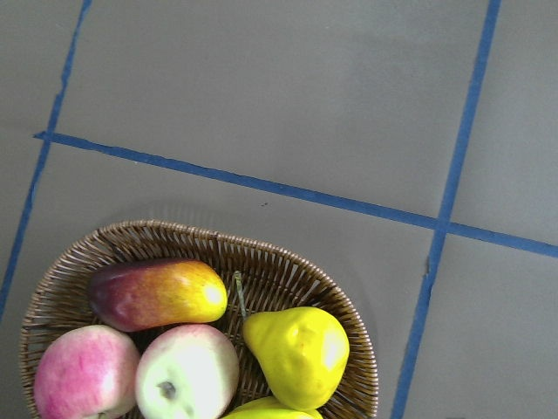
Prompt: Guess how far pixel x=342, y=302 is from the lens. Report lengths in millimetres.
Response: 318 millimetres.

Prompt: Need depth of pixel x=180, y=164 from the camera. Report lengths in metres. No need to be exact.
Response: 0.39 metres.

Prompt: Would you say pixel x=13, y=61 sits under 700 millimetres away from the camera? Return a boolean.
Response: True

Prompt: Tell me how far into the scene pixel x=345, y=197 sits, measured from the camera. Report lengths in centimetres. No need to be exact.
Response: 37 centimetres.

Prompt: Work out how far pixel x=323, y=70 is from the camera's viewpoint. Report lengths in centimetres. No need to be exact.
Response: 38 centimetres.

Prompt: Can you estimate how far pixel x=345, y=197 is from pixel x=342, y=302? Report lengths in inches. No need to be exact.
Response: 4 inches.

